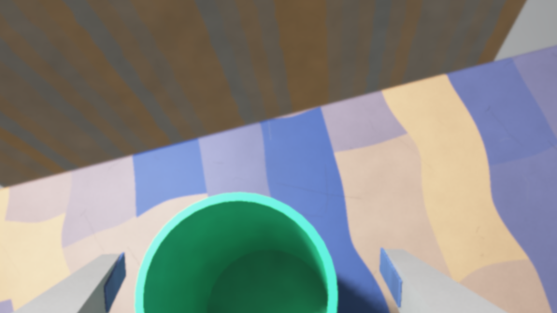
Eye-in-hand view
Q: Please state the horizontal and vertical adjustment that aligns the gripper's axis with the mug. (in inches) Round it.
A: 0 inches to the left, 3 inches down
Q: Work out how the tool tip must move in its own frame to touch point (549, 297). (in inches) Round it.
A: 6 inches to the right, 2 inches down, 3 inches forward
Q: In 3D, how far are the fingertips from point (431, 250), in inches? Round it.
A: ~6 inches
